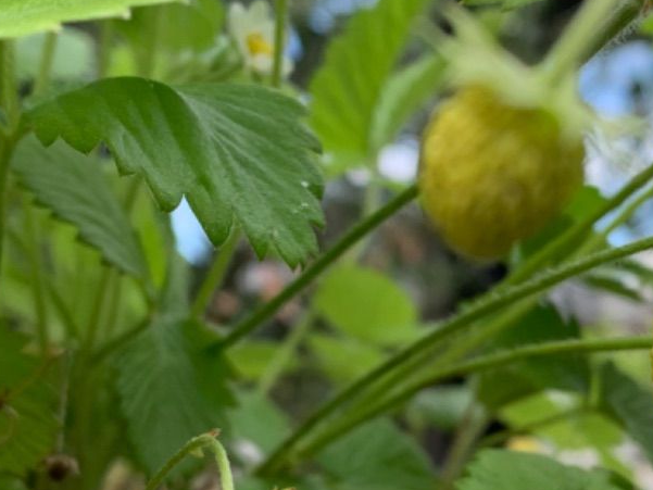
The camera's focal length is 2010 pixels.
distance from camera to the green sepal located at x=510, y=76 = 14 centimetres
